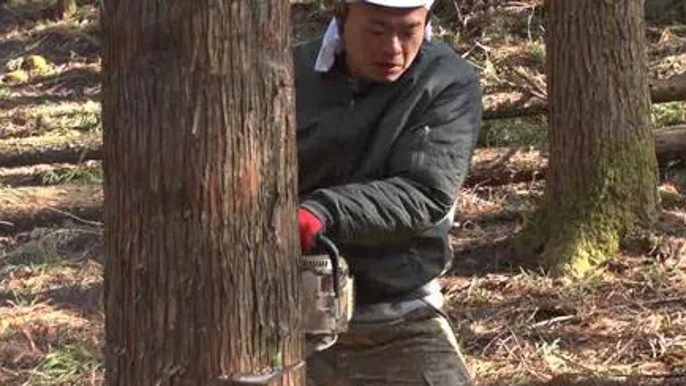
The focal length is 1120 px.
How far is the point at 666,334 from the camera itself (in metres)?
5.48

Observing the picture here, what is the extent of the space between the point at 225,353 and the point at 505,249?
15.7 feet

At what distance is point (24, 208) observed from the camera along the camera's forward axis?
331 inches

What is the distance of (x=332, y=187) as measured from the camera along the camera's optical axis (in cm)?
276

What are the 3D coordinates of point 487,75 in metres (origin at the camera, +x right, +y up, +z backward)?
(1.28, 1.04, -9.88)

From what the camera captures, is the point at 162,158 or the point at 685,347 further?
the point at 685,347

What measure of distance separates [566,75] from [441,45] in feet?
11.4

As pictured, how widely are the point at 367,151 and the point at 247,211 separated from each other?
72 cm

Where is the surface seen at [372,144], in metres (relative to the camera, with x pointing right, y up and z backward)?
(0.07, 0.12, -2.84)

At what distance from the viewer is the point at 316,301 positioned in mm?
2453

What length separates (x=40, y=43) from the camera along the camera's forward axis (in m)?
17.9

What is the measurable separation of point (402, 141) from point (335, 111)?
0.19 m

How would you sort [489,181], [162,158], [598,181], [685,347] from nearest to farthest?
1. [162,158]
2. [685,347]
3. [598,181]
4. [489,181]

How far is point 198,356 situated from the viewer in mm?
2193

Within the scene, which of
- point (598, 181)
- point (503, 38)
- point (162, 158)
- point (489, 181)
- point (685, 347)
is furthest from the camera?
point (503, 38)

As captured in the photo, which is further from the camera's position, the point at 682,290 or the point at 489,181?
the point at 489,181

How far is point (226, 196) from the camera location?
2166mm

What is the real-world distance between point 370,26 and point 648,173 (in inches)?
159

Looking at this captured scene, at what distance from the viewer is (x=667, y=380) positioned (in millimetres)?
4952

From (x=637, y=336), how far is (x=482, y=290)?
1.11 metres

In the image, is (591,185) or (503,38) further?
(503,38)

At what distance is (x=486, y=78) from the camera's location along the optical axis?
1003 centimetres

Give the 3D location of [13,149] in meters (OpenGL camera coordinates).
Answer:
(-2.82, 0.37, -9.56)
